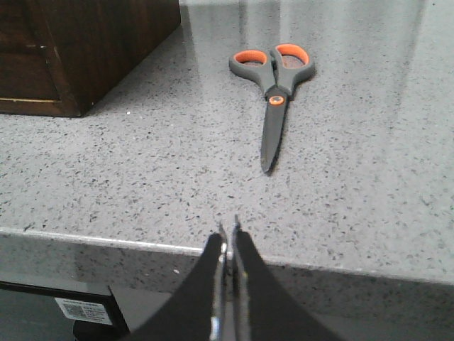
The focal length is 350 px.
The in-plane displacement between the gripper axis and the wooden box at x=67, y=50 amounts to 11.9 centimeters left and 5.8 centimeters up.
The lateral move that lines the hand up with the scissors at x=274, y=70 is 4.6 centimeters right.
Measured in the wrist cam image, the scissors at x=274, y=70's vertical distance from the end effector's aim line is 3.7 centimeters up.
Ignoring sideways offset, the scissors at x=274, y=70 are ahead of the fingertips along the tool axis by 24.2 centimeters.
